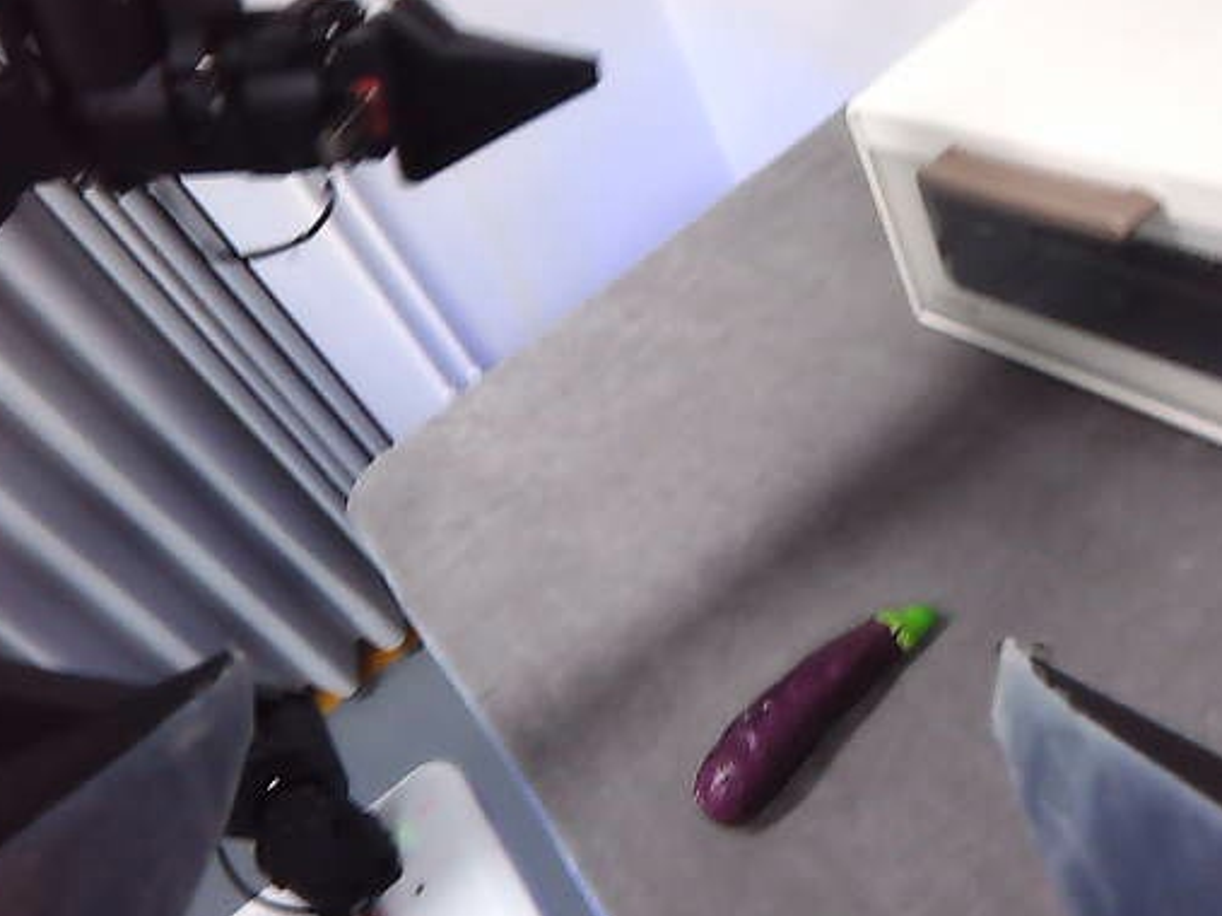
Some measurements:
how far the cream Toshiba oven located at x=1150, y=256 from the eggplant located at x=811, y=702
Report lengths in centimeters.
Roughly 28.3 centimeters in a straight line.
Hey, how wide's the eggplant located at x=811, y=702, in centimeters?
3.8 centimeters
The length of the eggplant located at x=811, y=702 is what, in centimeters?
About 15.9 centimeters, I think.
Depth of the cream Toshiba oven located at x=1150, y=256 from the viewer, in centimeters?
Estimated at 54.1 centimeters.
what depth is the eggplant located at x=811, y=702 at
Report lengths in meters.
I'd say 0.577 meters.
